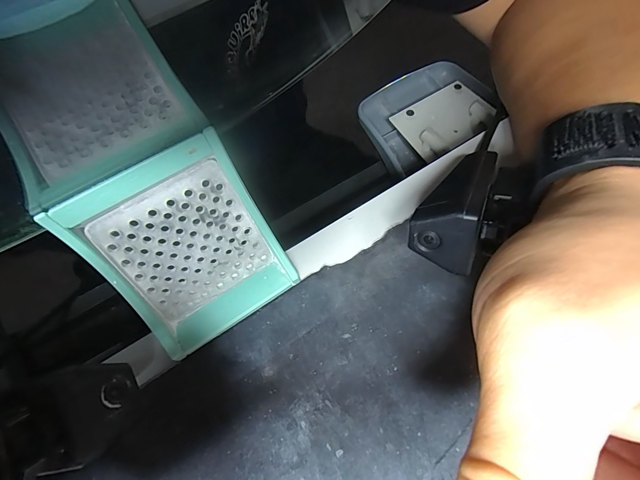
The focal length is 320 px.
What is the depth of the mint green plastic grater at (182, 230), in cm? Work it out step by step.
Endpoints: (44, 227), (214, 129)
Real size ≈ 9.4 cm
Apparent size = √((214 − 44)² + (227 − 129)²) = 196 px
Depth = focal length × real size ÷ apparent size = 320 × 9.4 ÷ 196 = 15.3 cm
